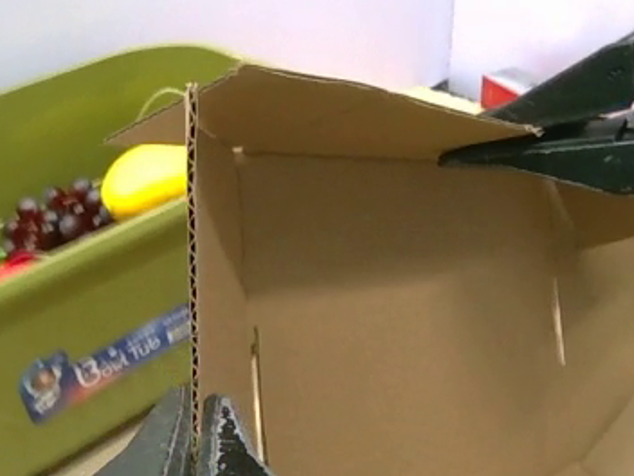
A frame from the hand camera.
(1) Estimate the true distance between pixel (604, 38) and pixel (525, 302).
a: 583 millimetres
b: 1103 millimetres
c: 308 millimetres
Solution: a
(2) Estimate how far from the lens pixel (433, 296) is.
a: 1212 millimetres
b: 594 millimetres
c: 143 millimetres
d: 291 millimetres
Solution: d
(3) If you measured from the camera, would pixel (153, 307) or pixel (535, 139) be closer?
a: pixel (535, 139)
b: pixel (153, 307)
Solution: a
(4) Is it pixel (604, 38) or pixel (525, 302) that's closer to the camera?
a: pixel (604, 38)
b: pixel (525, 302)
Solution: b
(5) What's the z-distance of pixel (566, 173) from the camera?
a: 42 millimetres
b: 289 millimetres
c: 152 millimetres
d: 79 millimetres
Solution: b
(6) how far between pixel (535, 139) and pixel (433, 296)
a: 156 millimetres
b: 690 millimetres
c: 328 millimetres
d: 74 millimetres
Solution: d
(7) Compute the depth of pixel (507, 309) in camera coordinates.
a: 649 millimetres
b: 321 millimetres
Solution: b
